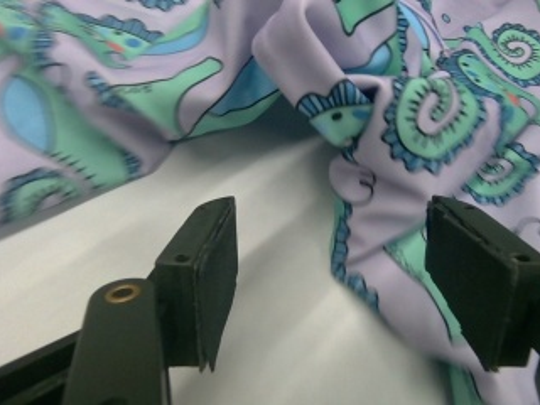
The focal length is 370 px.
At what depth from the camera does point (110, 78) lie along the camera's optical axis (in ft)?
0.46

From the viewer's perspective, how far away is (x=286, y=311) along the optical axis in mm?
121

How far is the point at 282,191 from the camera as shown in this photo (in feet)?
0.47

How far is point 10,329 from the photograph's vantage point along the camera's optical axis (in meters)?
0.11

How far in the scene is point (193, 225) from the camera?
8.3cm

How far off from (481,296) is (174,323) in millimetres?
62

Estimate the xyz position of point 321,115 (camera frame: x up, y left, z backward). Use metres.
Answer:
(0.031, -0.019, -0.130)

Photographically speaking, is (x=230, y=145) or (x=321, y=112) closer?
(x=321, y=112)

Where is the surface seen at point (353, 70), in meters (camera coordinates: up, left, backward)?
(0.050, -0.032, -0.135)

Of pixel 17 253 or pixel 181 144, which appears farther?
pixel 181 144

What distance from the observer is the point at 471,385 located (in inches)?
3.62

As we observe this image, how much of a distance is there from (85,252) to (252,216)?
5.7cm

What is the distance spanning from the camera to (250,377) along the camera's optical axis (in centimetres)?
11.0

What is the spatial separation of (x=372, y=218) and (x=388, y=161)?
2.2cm

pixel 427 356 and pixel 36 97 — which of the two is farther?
pixel 36 97

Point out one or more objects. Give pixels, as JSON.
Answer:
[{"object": "garment", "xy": [442, 127]}]

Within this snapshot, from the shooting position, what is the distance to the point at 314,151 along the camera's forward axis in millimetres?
155

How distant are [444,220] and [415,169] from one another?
0.128 ft
